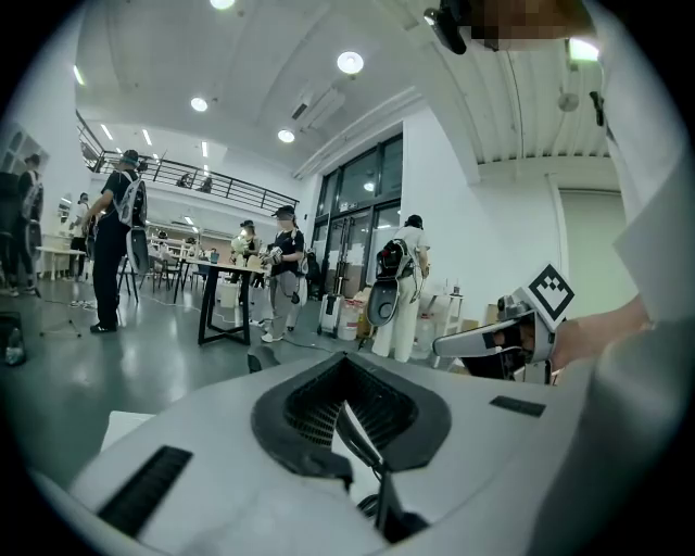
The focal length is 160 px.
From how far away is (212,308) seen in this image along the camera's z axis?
1.519m

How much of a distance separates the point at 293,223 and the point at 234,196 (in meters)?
4.870

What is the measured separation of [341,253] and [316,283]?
127.4 centimetres

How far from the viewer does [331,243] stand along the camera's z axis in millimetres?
4717

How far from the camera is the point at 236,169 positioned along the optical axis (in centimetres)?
463.0

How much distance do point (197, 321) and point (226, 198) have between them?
185.09 inches

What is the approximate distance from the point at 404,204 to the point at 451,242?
1.085 metres

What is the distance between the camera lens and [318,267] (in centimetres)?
461.1

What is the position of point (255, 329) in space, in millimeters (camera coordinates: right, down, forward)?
(-1090, 691, 1834)

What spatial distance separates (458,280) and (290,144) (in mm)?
6337

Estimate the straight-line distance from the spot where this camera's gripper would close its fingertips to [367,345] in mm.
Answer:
1995

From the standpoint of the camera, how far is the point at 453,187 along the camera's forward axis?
2.052 m

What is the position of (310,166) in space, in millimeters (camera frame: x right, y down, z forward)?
(-1232, -3931, 5311)

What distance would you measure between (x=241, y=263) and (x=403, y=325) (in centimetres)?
164.5

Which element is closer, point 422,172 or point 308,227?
point 422,172

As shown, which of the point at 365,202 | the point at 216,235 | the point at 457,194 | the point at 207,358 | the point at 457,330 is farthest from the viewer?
the point at 216,235

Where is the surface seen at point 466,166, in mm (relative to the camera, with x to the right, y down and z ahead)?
(1552, -1362, 1568)

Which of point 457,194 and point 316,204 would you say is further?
point 316,204

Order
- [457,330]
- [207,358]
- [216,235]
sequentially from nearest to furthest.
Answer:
[207,358] → [457,330] → [216,235]

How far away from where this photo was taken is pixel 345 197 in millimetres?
4604

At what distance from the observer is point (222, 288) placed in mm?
2390

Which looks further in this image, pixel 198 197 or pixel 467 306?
pixel 198 197

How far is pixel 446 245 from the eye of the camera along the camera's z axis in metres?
2.096

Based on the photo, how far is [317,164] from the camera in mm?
5049

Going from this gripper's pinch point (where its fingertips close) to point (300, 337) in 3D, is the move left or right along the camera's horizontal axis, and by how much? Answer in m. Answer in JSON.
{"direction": "left", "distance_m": 0.542}

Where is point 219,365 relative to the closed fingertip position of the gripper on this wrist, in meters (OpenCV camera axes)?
(-0.943, 0.639, 0.859)

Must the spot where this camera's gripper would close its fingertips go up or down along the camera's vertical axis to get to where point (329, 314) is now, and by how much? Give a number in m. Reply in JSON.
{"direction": "down", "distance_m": 0.457}
